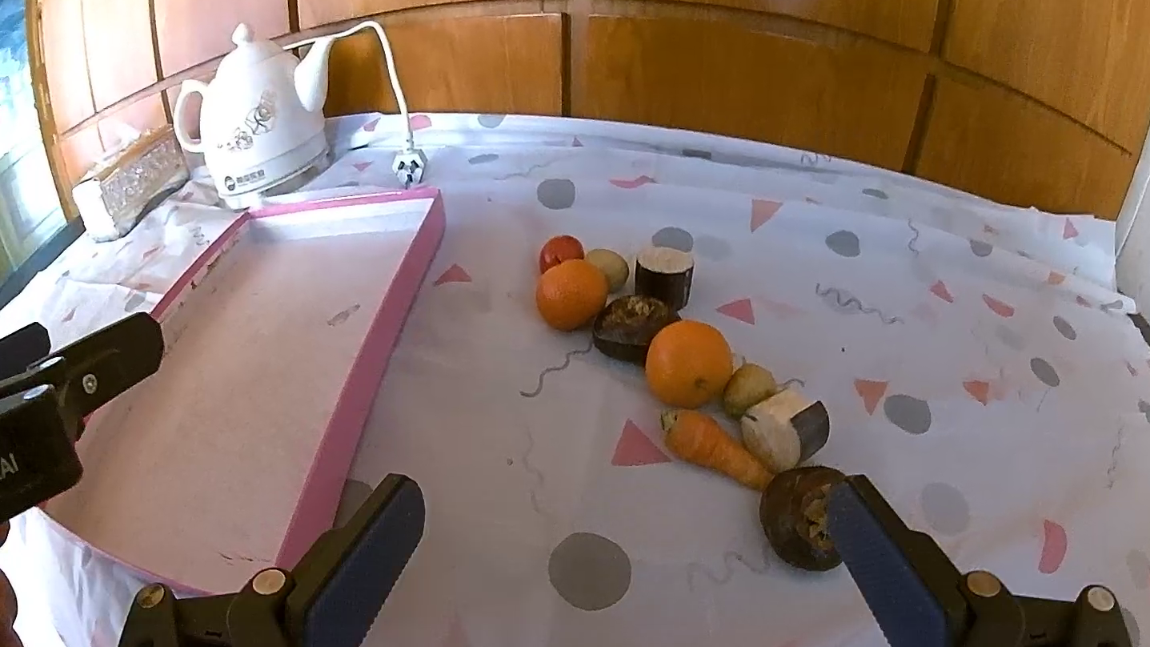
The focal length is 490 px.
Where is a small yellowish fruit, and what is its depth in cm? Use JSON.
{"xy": [748, 385], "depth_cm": 22.0}
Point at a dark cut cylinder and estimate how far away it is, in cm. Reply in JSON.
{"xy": [664, 273], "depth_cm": 28.0}
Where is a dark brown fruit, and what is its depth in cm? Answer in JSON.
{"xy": [632, 325], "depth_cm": 24.6}
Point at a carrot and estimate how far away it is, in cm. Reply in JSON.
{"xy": [716, 449], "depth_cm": 20.0}
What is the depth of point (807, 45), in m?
0.411
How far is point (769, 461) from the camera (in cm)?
20.0
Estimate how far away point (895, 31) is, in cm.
37.6
